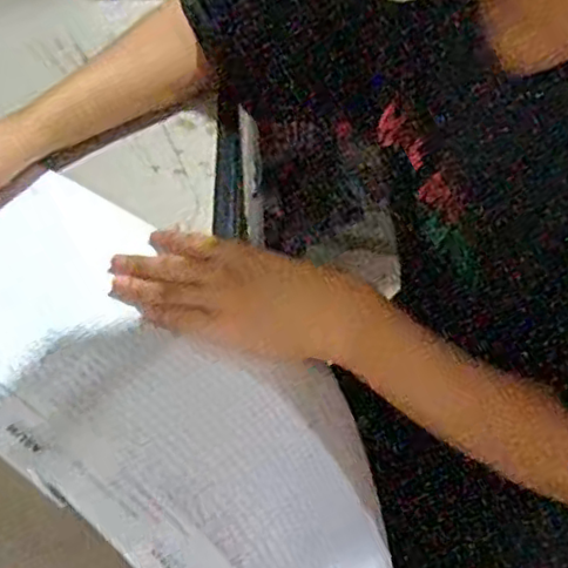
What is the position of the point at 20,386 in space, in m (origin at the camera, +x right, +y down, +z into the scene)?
(-0.173, 0.068, 0.475)

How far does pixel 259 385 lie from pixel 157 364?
0.228 ft

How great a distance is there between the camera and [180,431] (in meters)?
0.44

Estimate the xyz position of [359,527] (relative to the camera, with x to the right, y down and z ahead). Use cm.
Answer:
(5.2, 16.8, 49.4)

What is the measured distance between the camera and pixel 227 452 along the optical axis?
43.3cm

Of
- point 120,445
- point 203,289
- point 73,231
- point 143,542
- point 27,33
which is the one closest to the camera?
point 143,542

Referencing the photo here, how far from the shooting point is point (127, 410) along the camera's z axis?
1.464 ft

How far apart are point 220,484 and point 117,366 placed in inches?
4.57

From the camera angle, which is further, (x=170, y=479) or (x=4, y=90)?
(x=4, y=90)

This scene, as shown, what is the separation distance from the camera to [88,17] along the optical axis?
32.38 inches

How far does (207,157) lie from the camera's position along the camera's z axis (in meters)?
0.65

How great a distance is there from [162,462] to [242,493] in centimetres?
5.0

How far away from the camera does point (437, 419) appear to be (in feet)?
1.73

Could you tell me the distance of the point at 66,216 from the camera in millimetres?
592

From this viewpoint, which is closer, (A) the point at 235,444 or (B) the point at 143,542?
(B) the point at 143,542

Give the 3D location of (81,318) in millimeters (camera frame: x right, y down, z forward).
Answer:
(-144, 25, 518)

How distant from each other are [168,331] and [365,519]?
0.627 feet

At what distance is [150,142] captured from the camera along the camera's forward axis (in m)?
0.66

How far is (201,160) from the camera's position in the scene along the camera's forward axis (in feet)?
2.12

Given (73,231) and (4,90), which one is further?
(4,90)

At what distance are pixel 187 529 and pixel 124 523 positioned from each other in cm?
3.4

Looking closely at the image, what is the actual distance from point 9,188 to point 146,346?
21.1cm

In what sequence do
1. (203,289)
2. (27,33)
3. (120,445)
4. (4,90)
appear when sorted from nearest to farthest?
(120,445)
(203,289)
(4,90)
(27,33)
